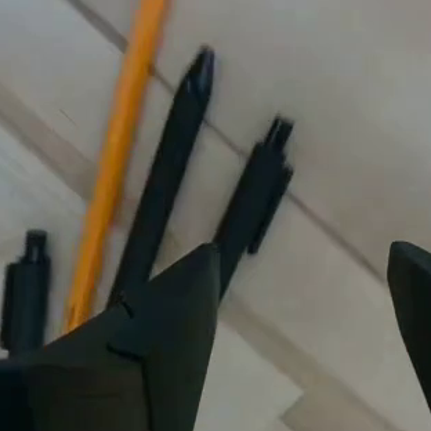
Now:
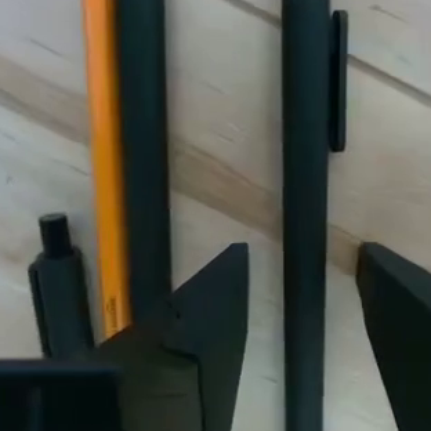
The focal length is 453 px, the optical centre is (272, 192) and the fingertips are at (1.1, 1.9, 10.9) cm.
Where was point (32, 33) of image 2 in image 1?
[60, 103]
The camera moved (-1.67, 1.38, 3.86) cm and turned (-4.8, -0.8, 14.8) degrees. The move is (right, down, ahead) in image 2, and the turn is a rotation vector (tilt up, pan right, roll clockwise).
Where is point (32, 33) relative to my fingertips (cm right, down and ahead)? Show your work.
Match in image 1: (60, 103)
Lens distortion: small
Corrected for the turn = (60, 103) rotated by (4.8, 0.8, -14.8) degrees = (44, 121)
Parallax in y = 121 - 33 = 88 px
Pixels from centre = 121 - 192 = -71 px
Depth = (focal length · move down - pixels from centre · move ahead) / parallax = (453 · 1.38 - (-71) · 3.86) / 88 = (625.14 - (-274.06)) / 88 = 899.2 / 88 = 10.2 cm
Right of the camera = (x - centre x) · depth / focal length = (32 - 272) · 10.2 / 453 = -5.4 cm
Down from the camera = (y - centre y) · depth / focal length = (33 - 192) · 10.2 / 453 = -3.6 cm
Offset = (right, down, depth) - fingertips = (-5.4, -3.6, 10.2) - (1.1, 1.9, 10.9) = (-6.5, -5.5, -0.7) cm
Between the fingers? no
